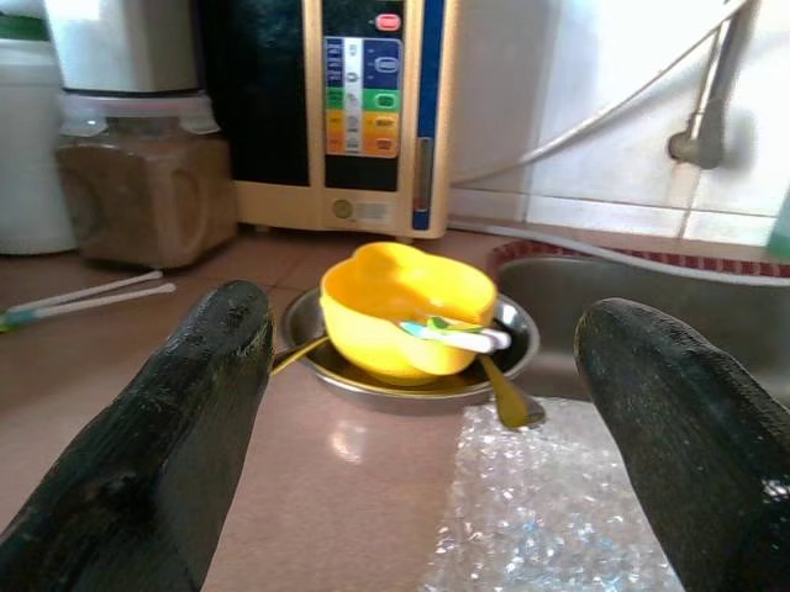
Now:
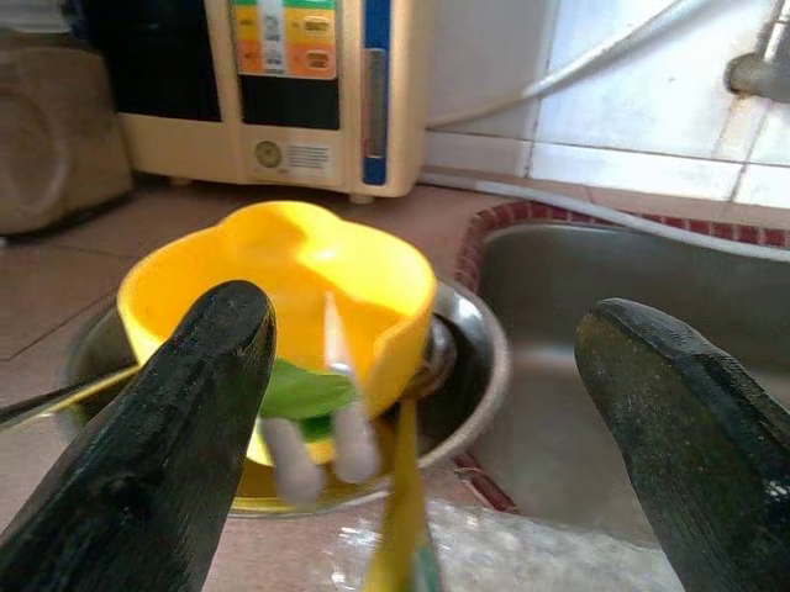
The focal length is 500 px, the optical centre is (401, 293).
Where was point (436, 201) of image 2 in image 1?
[460, 242]
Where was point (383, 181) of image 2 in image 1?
[426, 228]
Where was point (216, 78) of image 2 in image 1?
[309, 156]
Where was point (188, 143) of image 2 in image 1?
[282, 202]
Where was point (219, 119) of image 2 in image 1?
[307, 184]
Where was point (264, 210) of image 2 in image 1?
[374, 248]
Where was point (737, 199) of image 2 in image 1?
[683, 236]
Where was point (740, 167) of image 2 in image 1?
[683, 212]
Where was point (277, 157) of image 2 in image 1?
[349, 211]
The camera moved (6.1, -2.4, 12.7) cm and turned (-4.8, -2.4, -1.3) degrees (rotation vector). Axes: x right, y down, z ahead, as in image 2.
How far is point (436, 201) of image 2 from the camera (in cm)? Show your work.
Match in image 1: (460, 242)
Lens distortion: small
Without the rotation = (460, 242) rotated by (4.8, 2.4, 1.3) degrees = (484, 200)
Shift in x = 484 - 436 = 48 px
Pixels from centre = 484 - 401 = 83 px
Depth = (focal length * move right - pixels from centre * move ahead) / shift = (500 * 6.1 - 83 * 12.7) / 48 = (3050 - 1054.1) / 48 = 1995.9 / 48 = 41.6 cm
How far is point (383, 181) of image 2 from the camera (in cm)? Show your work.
Match in image 1: (426, 228)
Lens distortion: small
Without the rotation = (426, 228) rotated by (4.8, 2.4, 1.3) degrees = (450, 185)
Shift in x = 450 - 383 = 67 px
Pixels from centre = 450 - 401 = 49 px
Depth = (focal length * move right - pixels from centre * move ahead) / shift = (500 * 6.1 - 49 * 12.7) / 67 = (3050 - 622.3) / 67 = 2427.7 / 67 = 36.2 cm
